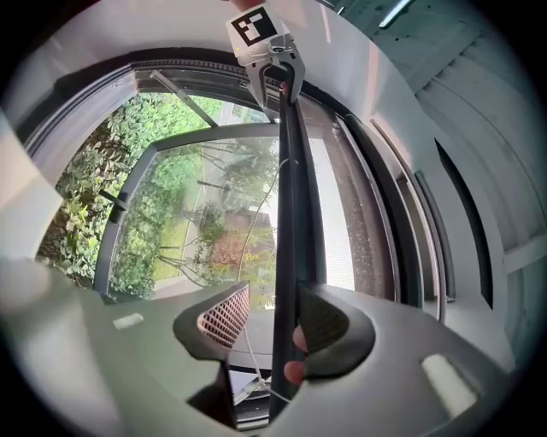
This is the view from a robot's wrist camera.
The distance from the camera to pixel x=208, y=222 is 31.2 cm.
The distance from the camera to pixel x=208, y=122 is 40.0 cm.
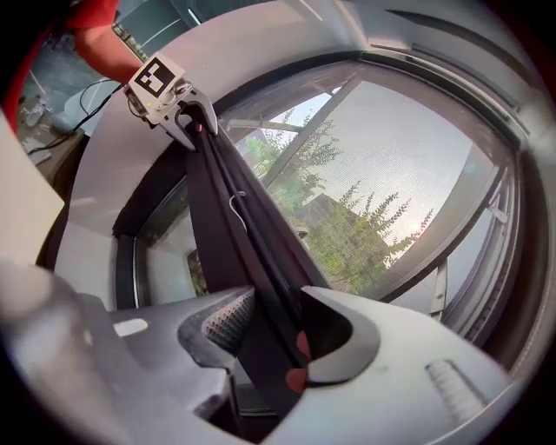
The distance from the camera to pixel x=387, y=178 is 34.2 cm.
The distance from the camera to pixel x=171, y=162 is 36.8 cm.
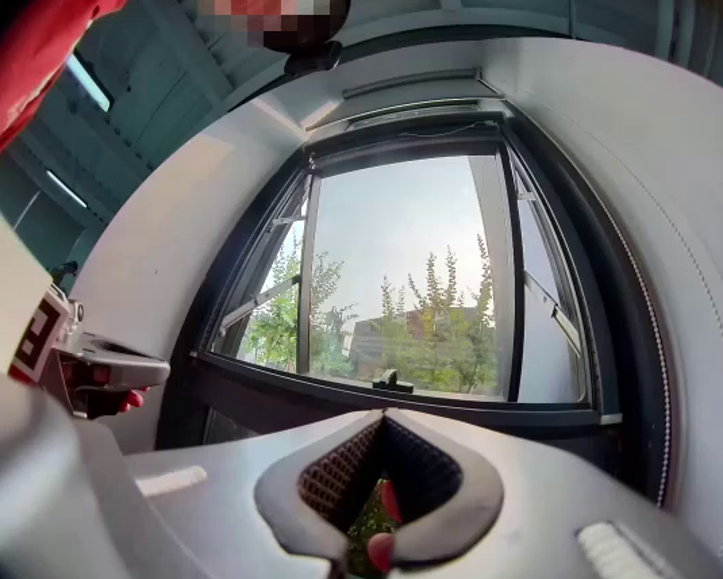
The distance from the camera to pixel x=414, y=152 is 61.2 cm.
The distance from the camera to pixel x=481, y=127 is 48.2 cm.
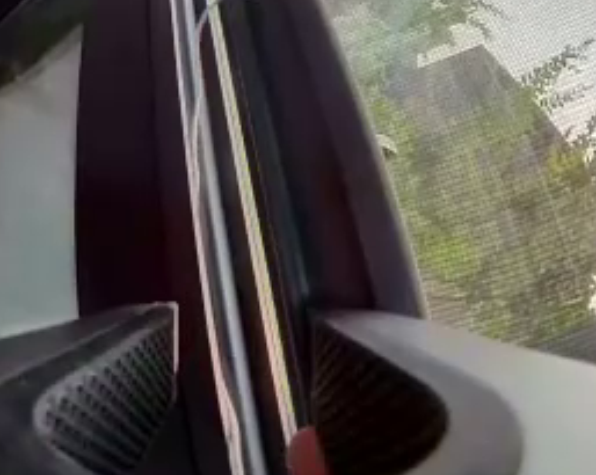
The distance from the camera to pixel x=402, y=290 is 10.5 cm.
The distance from the camera to pixel x=195, y=392 is 11.4 cm.
